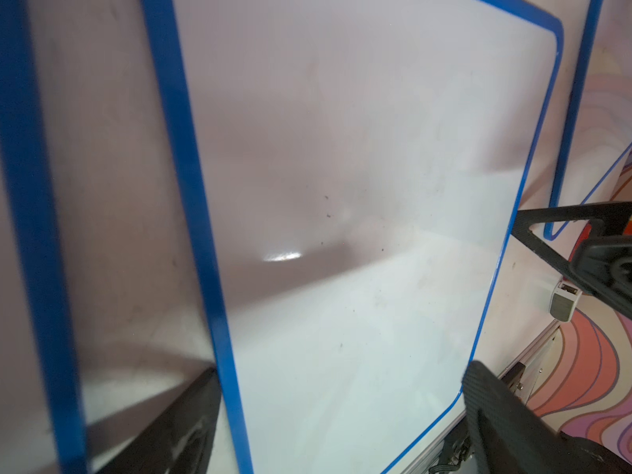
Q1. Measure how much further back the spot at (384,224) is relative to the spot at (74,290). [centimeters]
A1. 4.9

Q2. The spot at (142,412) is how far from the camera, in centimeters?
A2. 8.9

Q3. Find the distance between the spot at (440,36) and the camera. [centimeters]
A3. 9.6

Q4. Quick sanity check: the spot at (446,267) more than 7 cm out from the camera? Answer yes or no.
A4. Yes

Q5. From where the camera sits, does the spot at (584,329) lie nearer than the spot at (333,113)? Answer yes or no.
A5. No

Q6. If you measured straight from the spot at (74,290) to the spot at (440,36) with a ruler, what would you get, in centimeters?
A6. 13.8

